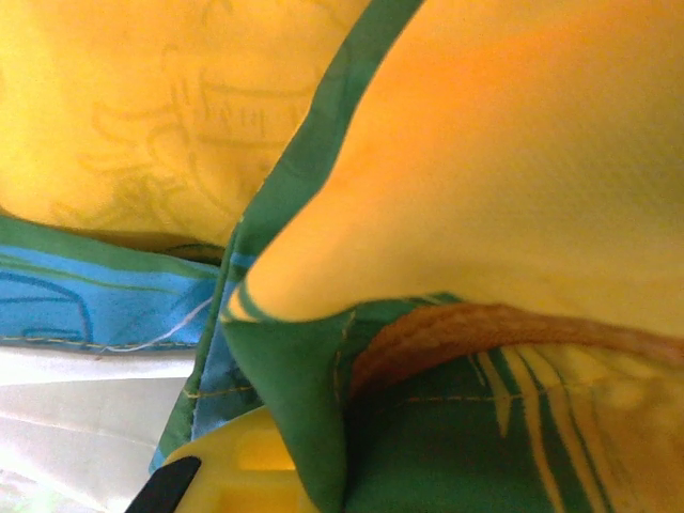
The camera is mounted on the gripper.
depth at the spot at pixel (x=644, y=112) (inches): 2.2
the spot at pixel (x=151, y=384) depth (inches): 3.6
Distance (the spot at pixel (x=644, y=112), the spot at pixel (x=392, y=477)) (inches): 2.4
the spot at pixel (x=296, y=382) distance from viewpoint (inches): 2.5
the spot at pixel (x=254, y=180) depth value (inches): 2.7
